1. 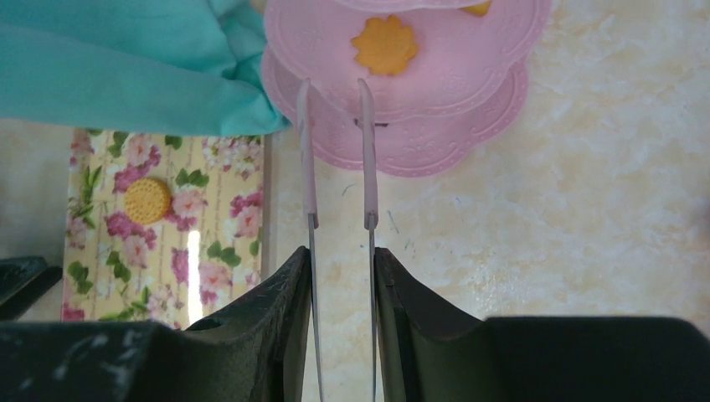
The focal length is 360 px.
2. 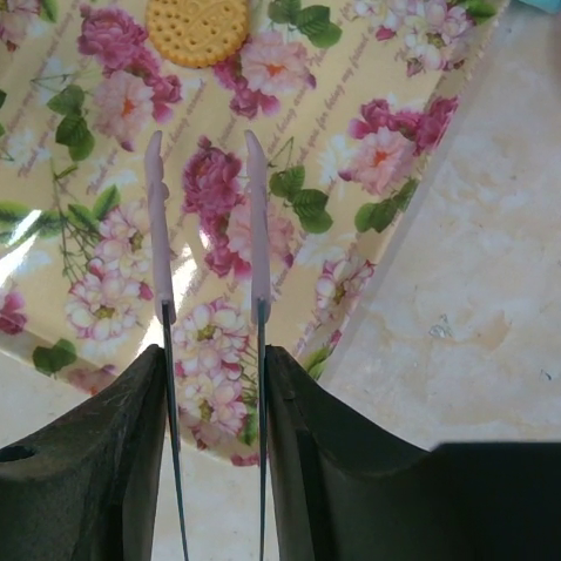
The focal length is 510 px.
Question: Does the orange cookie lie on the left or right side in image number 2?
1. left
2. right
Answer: 1. left

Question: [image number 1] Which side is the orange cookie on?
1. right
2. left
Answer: 2. left

